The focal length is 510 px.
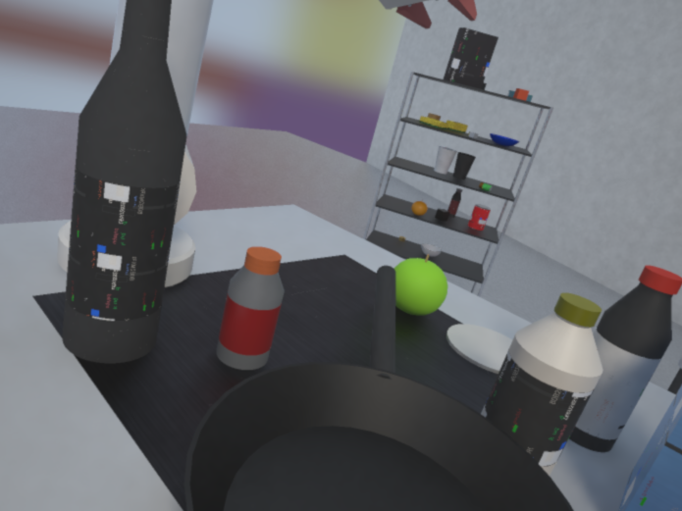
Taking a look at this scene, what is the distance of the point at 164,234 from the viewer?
0.392 meters

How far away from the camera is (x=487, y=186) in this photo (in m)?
2.241

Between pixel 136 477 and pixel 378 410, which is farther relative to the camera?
pixel 378 410

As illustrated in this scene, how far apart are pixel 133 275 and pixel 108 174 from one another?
0.262ft

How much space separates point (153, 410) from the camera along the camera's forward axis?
1.214ft

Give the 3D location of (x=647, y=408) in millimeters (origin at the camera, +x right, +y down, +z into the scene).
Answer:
(336, 168, 575)

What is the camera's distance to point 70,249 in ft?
1.258

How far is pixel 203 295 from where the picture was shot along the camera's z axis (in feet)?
1.800

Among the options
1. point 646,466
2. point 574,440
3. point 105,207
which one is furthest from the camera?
point 574,440

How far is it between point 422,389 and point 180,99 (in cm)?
35.1

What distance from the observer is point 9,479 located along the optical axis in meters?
0.289

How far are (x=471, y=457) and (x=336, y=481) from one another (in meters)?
0.107

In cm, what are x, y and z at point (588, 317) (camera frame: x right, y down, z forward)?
(18.0, 4.5, 38.0)

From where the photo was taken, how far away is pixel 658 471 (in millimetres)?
352

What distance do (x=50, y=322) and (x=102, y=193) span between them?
155 mm

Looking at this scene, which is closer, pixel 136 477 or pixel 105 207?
pixel 136 477

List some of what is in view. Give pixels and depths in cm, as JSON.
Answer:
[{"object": "coaster", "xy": [479, 345], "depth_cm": 60.2}, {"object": "bottle", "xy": [127, 182], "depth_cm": 35.3}]

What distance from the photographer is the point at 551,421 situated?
1.280ft
